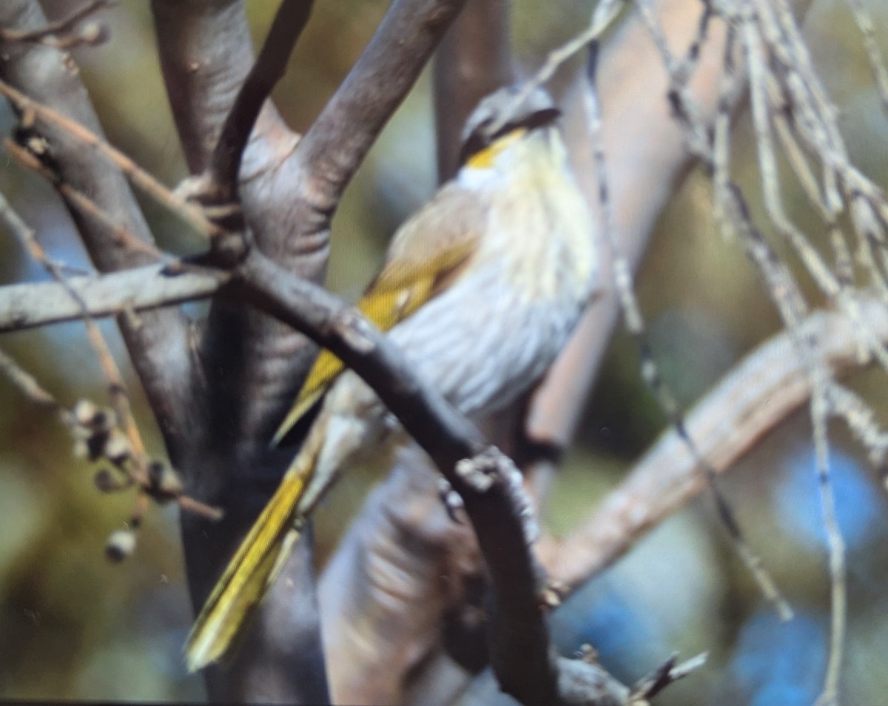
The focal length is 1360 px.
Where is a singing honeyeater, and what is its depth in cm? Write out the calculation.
Pixel: (443, 322)
Edges: (190, 668), (559, 114)
Apparent size = sqrt((559 - 190)**2 + (668 - 114)**2) = 666 px
Real size ~ 18.5 cm
Depth = focal length * real size / apparent size = 1360 * 18.5 / 666 = 37.8 cm
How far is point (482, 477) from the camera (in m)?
0.34
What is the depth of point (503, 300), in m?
0.38
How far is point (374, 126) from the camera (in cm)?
37.8
